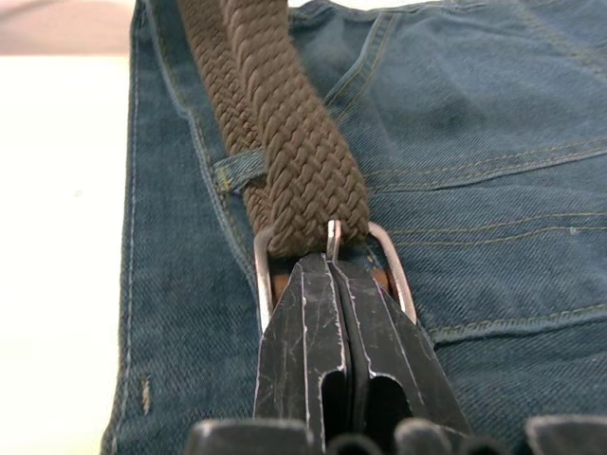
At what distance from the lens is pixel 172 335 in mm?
97

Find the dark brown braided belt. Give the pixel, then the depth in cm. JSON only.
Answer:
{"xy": [303, 152], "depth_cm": 10.1}

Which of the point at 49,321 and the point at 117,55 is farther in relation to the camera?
the point at 117,55

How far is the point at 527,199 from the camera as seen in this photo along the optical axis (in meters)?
0.132

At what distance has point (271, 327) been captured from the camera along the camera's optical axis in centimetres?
6.8

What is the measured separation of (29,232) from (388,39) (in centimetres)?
18.7

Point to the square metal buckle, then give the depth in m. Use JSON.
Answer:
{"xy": [334, 238], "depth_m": 0.095}

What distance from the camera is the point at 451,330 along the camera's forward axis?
9.6 cm

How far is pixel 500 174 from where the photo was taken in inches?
5.54

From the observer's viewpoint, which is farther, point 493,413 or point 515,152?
point 515,152

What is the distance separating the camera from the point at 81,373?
0.296 feet

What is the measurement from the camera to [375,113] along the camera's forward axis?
6.25 inches

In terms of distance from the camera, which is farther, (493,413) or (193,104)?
(193,104)

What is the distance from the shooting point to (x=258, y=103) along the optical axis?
4.30 inches

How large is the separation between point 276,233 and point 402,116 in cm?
9.2

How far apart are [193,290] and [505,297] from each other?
0.286 ft

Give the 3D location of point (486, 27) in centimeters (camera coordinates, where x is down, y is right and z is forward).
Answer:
(-12.0, 10.9, 22.2)

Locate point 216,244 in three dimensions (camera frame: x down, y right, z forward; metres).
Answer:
(0.005, -0.026, 0.112)

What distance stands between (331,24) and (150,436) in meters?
0.210
